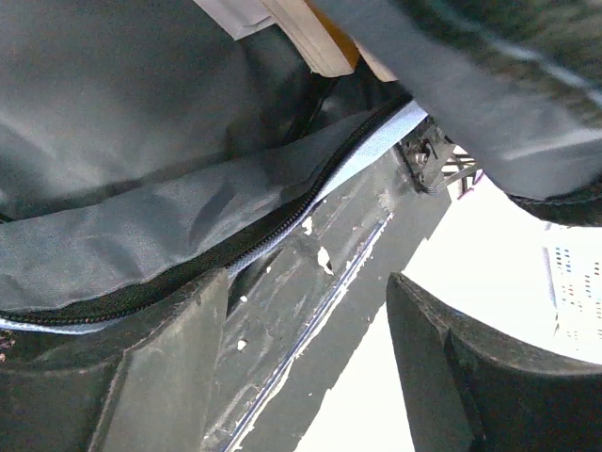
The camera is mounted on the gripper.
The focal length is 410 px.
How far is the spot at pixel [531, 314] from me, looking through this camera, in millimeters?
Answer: approx. 639 millimeters
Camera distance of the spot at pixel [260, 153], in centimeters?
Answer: approx. 25.0 centimeters
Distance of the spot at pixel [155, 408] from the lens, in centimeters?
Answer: approx. 8.4 centimeters
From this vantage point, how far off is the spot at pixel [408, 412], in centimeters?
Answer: approx. 11.8 centimeters
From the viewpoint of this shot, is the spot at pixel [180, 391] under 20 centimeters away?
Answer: yes
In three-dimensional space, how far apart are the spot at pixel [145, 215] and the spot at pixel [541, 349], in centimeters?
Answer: approx. 18.4 centimeters
